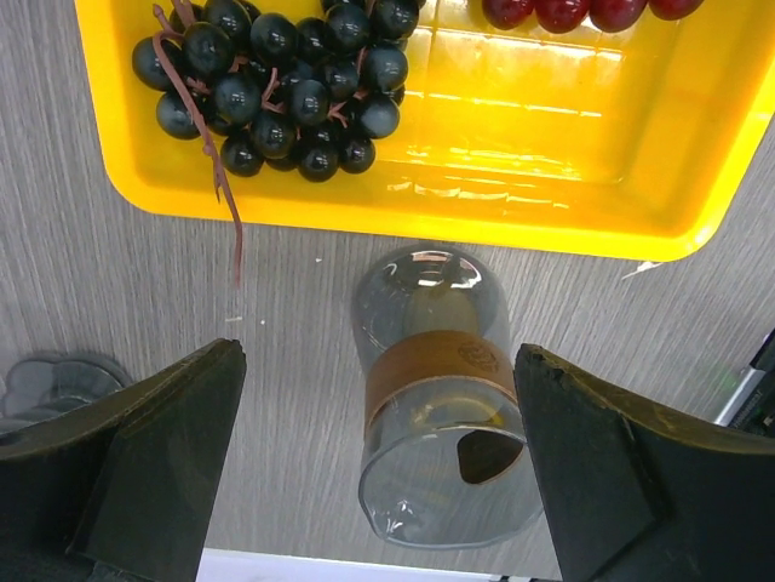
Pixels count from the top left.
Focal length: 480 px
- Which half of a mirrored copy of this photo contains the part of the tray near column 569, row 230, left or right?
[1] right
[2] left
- 2
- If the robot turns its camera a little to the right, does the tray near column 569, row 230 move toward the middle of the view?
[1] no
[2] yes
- 2
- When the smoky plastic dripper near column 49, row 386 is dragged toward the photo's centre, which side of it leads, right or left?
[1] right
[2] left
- 1
